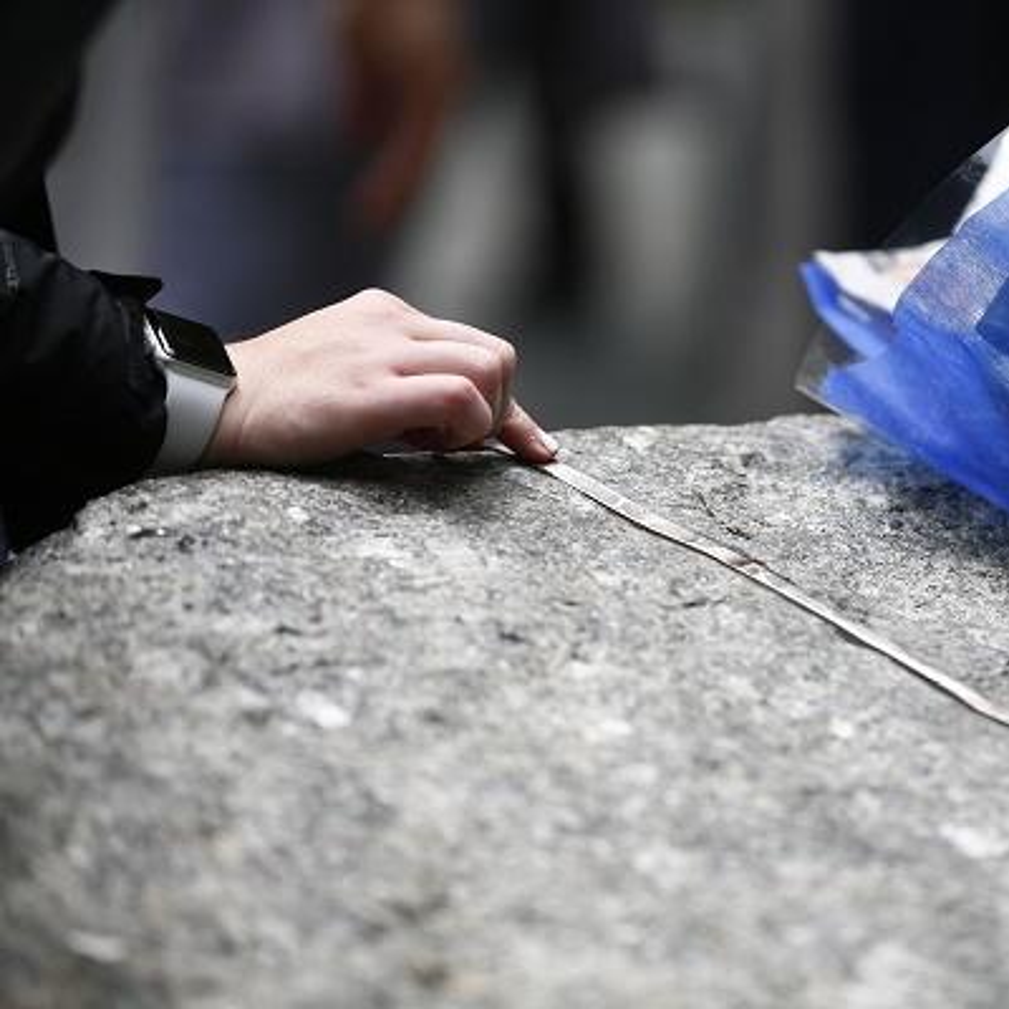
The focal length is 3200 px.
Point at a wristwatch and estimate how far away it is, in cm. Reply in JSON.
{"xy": [187, 387], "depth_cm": 117.4}
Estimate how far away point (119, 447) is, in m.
1.17
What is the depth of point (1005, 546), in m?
1.26
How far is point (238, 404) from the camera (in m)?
1.18
